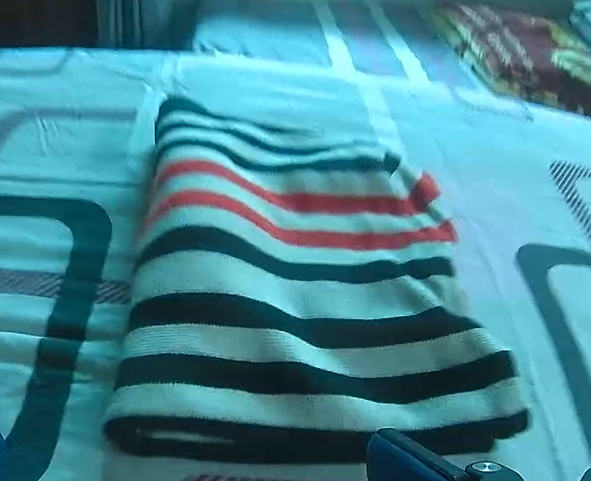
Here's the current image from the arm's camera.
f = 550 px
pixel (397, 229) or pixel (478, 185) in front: Pixel (397, 229).
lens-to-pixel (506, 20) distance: 155.1 centimeters.
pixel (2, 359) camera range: 29.0 centimeters.
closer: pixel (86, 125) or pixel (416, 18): Pixel (86, 125).
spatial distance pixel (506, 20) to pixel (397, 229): 149.4 centimeters.
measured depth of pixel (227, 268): 30.5 centimeters.
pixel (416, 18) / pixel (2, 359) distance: 185.9 centimeters.
